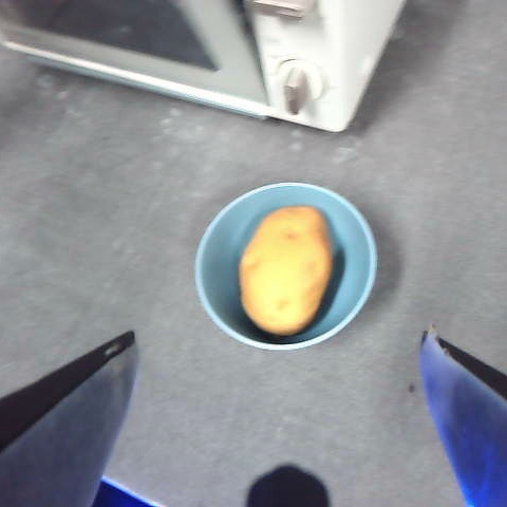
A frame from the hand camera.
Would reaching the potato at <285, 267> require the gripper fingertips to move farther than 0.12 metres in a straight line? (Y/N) Y
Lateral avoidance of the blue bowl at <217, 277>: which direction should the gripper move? right
